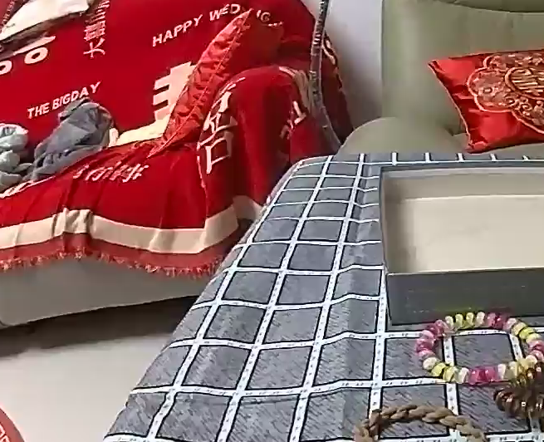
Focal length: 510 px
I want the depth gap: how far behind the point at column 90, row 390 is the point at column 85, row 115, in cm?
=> About 34.4 cm
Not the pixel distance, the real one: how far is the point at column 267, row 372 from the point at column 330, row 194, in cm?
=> About 25.8 cm
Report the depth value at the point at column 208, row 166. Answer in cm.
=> About 104.1 cm
